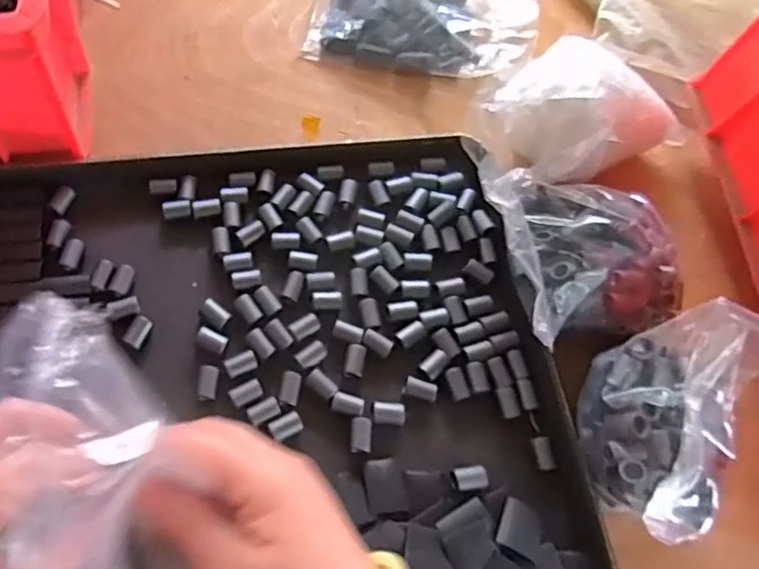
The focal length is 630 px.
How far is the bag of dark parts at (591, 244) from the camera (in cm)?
42.9
